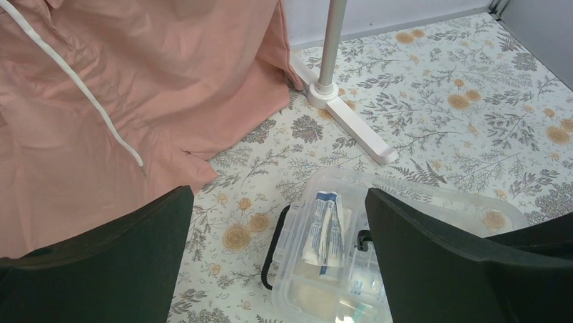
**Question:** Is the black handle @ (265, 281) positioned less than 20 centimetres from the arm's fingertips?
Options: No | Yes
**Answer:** No

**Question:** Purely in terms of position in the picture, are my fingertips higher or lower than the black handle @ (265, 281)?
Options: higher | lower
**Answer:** higher

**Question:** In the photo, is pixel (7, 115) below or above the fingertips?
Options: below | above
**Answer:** above

